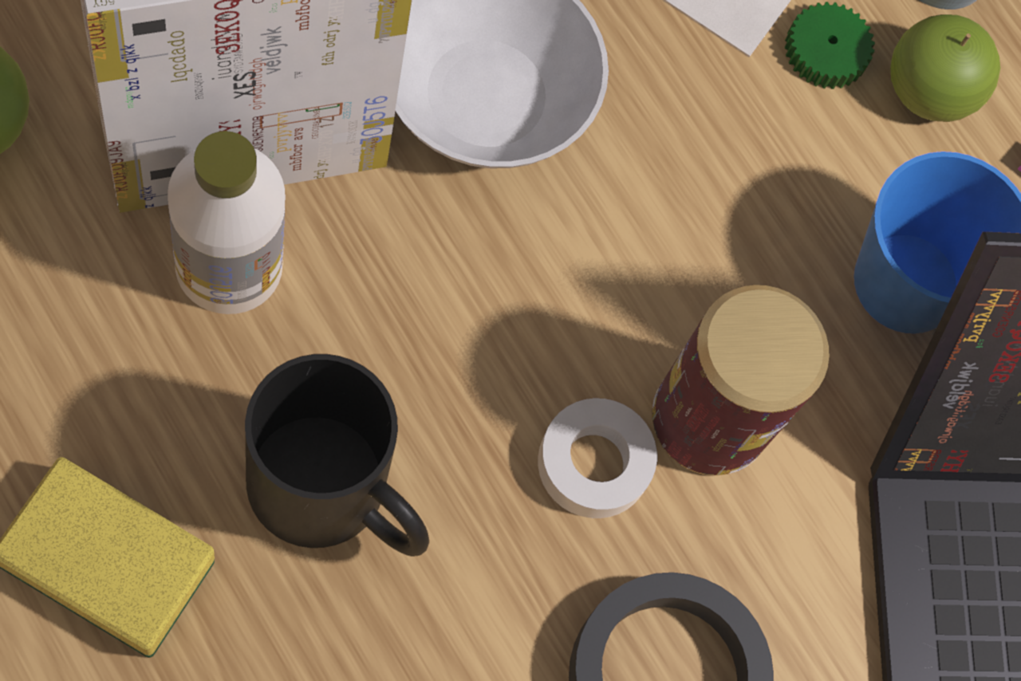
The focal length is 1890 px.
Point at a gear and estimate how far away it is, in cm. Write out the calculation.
Position in the image: (829, 45)
Opposite edges: (793, 22), (865, 67)
Apparent size = √((865 − 793)² + (67 − 22)²) = 85 px
Physical size ≈ 5.0 cm
Depth = focal length × physical size ÷ apparent size = 1890 × 5.0 ÷ 85 = 111.2 cm
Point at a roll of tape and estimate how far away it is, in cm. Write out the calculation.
Position in the image: (612, 428)
Opposite edges: (566, 508), (627, 407)
Apparent size = √((627 − 566)² + (508 − 407)²) = 118 px
Physical size ≈ 6.4 cm
Depth = focal length × physical size ÷ apparent size = 1890 × 6.4 ÷ 118 = 102.5 cm
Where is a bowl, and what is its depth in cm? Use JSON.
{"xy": [501, 78], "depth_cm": 108.8}
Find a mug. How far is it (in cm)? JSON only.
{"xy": [325, 450], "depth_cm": 100.0}
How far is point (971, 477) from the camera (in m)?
1.029
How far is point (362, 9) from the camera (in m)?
0.887
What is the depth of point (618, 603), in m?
0.971
